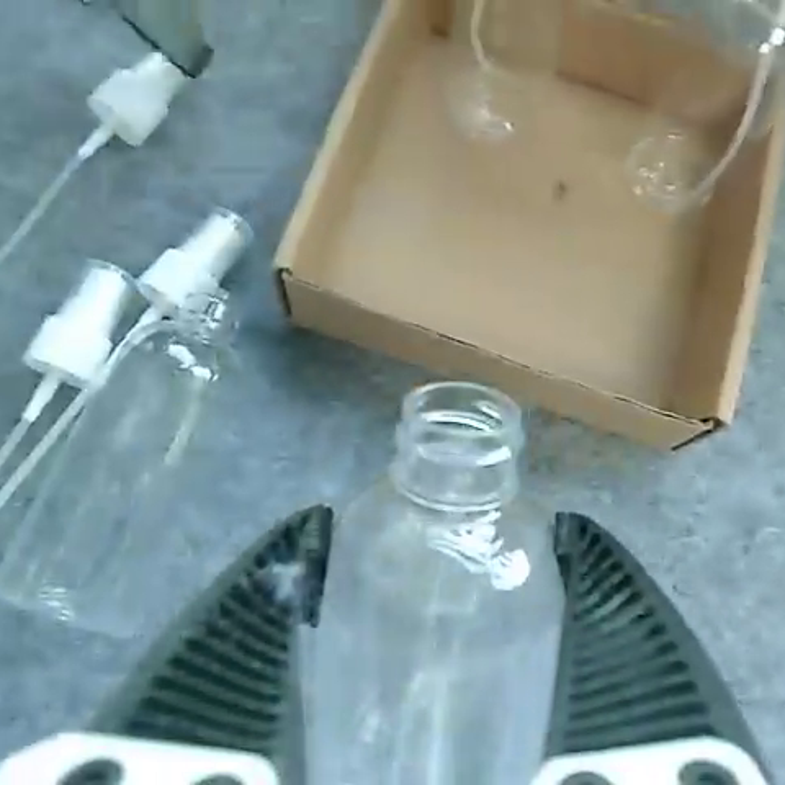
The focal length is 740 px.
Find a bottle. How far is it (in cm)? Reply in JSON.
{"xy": [476, 540], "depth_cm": 10.9}
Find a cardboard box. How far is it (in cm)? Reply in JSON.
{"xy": [509, 265], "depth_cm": 28.8}
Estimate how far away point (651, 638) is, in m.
0.09
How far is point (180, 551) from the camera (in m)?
0.24
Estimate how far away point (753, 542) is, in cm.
26.6
